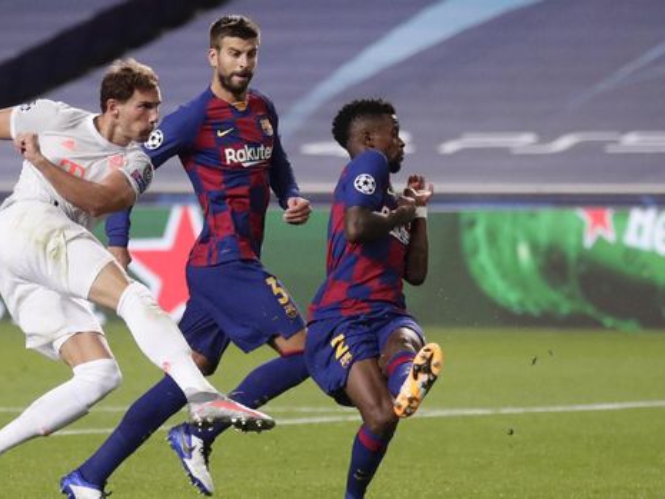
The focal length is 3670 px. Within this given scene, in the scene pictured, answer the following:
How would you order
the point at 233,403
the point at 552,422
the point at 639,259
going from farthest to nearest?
the point at 639,259 → the point at 552,422 → the point at 233,403

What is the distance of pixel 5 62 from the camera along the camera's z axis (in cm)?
4568

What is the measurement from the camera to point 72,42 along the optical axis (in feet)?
150

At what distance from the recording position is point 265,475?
661 inches

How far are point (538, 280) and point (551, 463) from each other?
602 inches

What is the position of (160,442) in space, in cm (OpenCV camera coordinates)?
(-91, 102, 1948)

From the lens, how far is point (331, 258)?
14242 millimetres

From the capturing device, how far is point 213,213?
50.5ft

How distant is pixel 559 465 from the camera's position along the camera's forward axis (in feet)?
56.9

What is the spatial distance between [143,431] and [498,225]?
1888 centimetres

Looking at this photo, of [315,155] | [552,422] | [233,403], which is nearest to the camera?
[233,403]

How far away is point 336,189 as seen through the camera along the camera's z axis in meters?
14.0

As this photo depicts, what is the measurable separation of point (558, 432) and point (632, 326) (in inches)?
502

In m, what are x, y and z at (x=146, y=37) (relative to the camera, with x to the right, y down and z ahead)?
(-2.34, -2.67, 46.34)

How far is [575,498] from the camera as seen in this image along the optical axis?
15.1 metres

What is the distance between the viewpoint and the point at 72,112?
45.9 ft

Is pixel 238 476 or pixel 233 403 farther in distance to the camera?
pixel 238 476

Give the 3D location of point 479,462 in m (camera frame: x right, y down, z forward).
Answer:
(0.71, 1.02, 17.66)

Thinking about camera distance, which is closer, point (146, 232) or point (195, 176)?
point (195, 176)

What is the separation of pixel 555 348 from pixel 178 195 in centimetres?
535

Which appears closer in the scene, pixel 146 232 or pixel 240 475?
pixel 240 475

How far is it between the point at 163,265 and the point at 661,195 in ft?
15.2

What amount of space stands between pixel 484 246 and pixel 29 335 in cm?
1945
